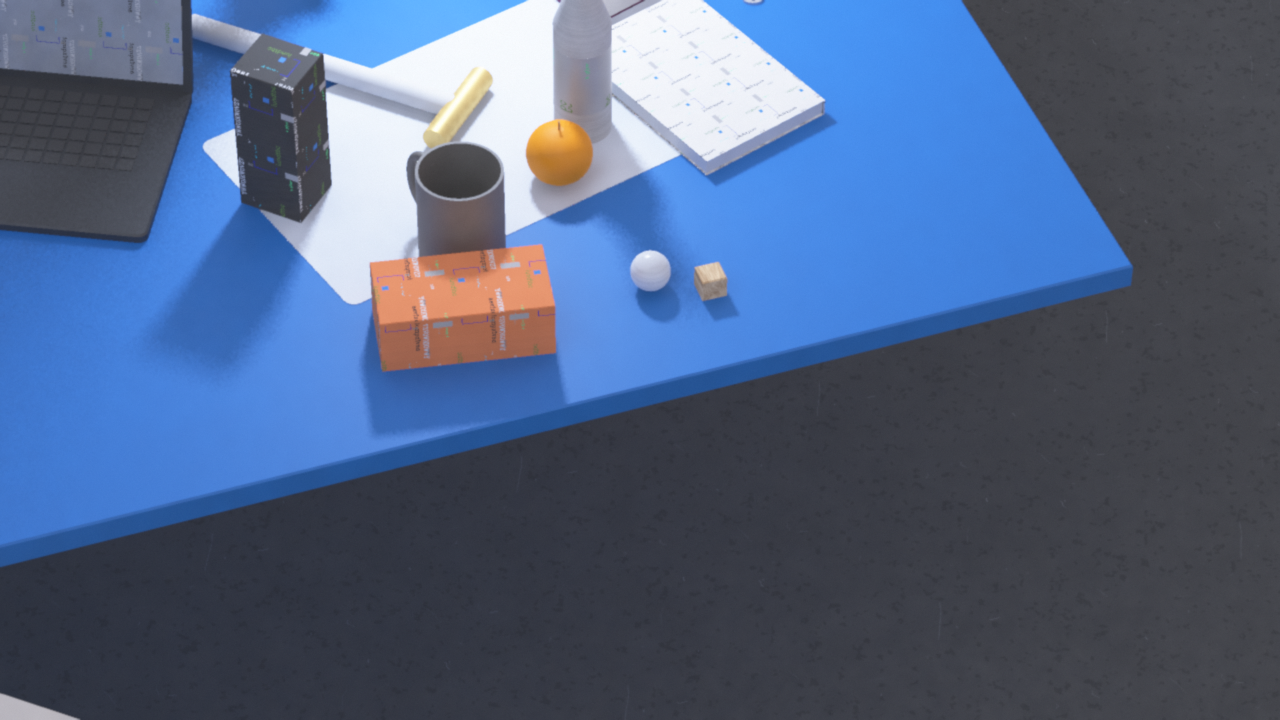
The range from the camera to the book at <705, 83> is 4.21 meters.
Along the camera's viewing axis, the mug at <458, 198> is 4.06 meters out.
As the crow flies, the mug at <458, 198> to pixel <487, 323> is 0.19 meters.
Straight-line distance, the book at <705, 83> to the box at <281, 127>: 0.47 meters.
